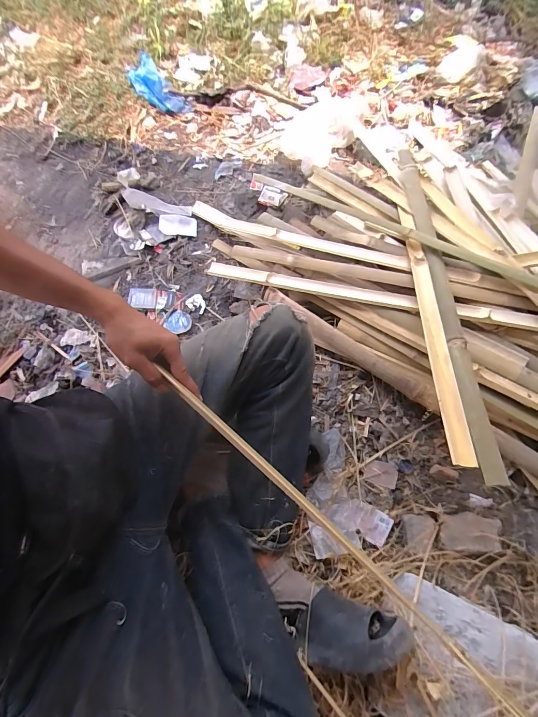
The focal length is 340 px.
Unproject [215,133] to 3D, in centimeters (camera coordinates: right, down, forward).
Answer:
(-17.4, -74.0, 112.4)

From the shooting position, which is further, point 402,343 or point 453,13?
point 453,13

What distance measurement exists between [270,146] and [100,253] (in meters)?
0.63

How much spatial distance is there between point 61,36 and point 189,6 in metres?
0.47

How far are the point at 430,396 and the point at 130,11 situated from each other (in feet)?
5.62

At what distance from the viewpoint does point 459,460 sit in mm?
489

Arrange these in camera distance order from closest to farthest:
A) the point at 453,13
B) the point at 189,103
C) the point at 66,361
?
the point at 66,361, the point at 189,103, the point at 453,13

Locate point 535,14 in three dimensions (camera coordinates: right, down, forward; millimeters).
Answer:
(992, -1278, 1272)

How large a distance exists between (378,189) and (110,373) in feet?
2.83

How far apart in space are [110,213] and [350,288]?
2.316 feet

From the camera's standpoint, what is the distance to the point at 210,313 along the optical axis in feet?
2.87

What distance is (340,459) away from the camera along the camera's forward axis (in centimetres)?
72.0

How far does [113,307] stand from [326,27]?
148.3 centimetres

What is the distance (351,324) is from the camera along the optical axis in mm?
788

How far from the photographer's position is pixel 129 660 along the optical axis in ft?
1.30

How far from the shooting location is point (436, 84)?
46.47 inches

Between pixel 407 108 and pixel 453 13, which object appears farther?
pixel 453 13

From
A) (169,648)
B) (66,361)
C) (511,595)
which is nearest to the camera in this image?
(169,648)

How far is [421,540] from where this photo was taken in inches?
24.96

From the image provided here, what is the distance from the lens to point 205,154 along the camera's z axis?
1.08 m

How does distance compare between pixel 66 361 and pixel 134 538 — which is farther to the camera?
pixel 66 361

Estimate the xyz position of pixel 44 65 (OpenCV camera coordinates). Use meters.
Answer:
(-0.751, -0.977, 1.142)

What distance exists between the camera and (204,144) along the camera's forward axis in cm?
110.1
